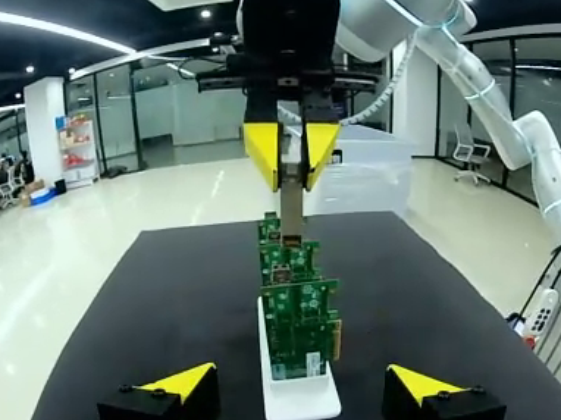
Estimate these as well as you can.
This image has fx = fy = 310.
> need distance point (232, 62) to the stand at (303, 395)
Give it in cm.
32 cm
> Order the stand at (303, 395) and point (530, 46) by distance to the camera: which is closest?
the stand at (303, 395)
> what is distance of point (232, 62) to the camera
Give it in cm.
21 cm
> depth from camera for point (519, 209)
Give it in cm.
312 cm
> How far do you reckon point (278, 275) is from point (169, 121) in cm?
584 cm
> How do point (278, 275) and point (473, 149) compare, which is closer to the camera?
point (278, 275)
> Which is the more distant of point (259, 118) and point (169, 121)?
point (169, 121)
